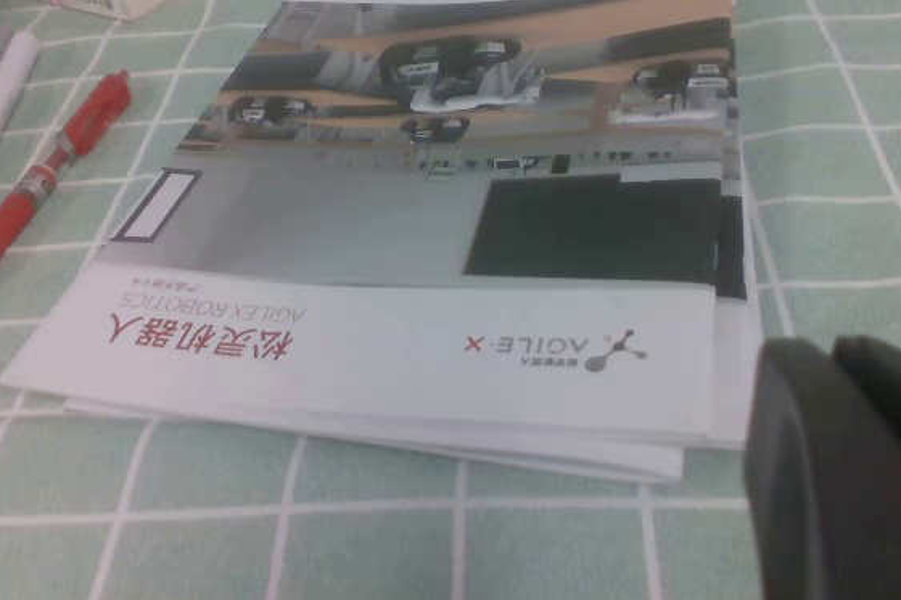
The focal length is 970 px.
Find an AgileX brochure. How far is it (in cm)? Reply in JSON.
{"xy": [481, 203], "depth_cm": 33.7}
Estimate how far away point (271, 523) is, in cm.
26.2
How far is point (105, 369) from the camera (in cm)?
30.3
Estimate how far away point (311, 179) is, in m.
0.36
